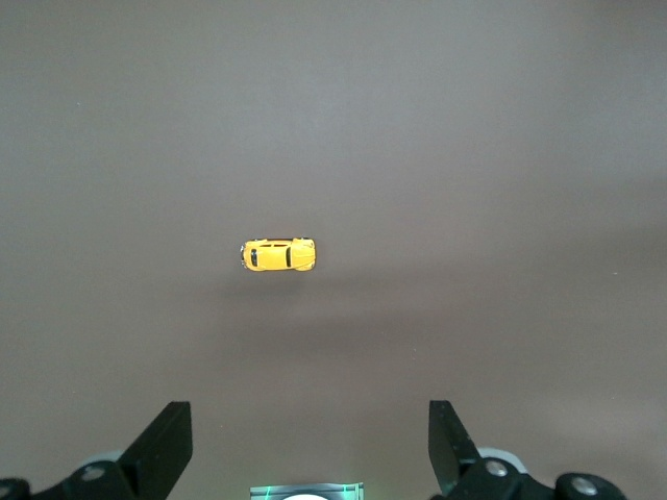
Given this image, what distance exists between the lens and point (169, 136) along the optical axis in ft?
1.898

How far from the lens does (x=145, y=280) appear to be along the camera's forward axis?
61.8 cm

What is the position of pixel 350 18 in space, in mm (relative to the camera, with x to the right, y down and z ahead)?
(19, -327, 555)

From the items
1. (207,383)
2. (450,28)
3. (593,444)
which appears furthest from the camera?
(593,444)

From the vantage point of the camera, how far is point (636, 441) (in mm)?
698

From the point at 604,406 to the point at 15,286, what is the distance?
3.201ft

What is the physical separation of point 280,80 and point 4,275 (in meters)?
0.510

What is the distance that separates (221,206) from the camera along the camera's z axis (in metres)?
0.600

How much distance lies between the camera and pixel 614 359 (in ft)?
2.188

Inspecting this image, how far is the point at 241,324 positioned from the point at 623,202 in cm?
62.3

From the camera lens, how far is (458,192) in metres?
0.606

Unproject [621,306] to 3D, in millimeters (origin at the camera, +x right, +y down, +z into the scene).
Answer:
(462, 85, 649)

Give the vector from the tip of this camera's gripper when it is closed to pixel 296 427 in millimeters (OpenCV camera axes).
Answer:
(-57, 227, 508)

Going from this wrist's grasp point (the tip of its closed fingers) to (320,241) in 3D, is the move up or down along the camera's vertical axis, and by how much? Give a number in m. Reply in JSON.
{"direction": "up", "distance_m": 0.083}

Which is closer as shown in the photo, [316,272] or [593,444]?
[316,272]

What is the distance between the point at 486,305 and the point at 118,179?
592mm

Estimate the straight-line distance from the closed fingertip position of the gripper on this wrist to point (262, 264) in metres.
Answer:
0.435

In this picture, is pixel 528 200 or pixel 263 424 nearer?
pixel 528 200

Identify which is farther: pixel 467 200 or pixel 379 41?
pixel 467 200

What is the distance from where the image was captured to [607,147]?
59.9 centimetres

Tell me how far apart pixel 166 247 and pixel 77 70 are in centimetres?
27.2

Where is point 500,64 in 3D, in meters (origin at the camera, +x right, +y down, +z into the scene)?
(0.234, -0.272, 0.572)

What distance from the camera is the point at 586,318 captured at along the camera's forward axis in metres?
0.651

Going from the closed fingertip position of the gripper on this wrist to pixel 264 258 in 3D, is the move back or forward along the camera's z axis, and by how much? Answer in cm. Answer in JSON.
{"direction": "forward", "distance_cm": 42.0}

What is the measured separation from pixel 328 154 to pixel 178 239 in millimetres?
258

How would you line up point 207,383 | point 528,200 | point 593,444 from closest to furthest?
1. point 528,200
2. point 207,383
3. point 593,444

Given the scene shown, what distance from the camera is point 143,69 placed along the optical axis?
0.560 metres
